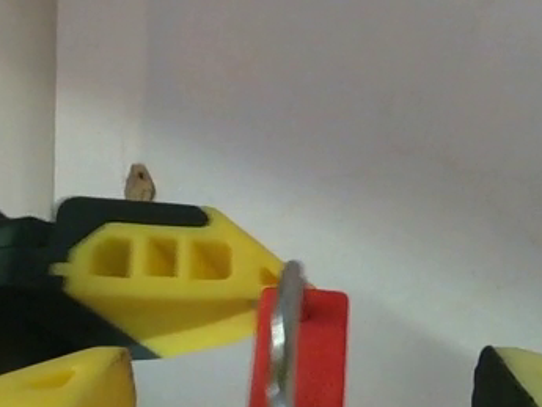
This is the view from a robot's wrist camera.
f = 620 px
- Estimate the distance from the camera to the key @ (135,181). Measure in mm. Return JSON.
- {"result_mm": 480}
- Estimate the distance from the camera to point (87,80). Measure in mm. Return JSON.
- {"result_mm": 580}
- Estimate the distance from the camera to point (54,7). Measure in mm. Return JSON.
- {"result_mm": 679}
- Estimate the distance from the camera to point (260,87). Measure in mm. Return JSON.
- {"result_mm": 340}
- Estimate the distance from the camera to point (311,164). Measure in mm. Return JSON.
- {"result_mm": 307}
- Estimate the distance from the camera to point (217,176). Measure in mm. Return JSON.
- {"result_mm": 387}
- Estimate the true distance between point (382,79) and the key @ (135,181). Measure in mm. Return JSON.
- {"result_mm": 269}
